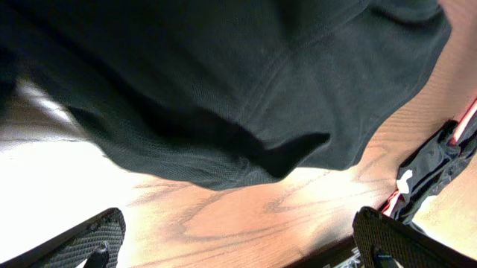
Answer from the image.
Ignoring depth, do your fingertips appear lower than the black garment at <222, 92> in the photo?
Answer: Yes.
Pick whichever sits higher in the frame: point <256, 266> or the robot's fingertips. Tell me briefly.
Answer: In the frame, the robot's fingertips appear higher than point <256, 266>.
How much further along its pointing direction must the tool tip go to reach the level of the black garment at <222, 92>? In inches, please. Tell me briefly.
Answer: Roughly 1.9 inches ahead of the tips.
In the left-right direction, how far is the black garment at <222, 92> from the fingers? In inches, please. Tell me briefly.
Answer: Estimate: 0.3 inches to the left.
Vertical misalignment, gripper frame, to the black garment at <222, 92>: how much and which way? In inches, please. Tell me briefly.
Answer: Approximately 1.5 inches up.
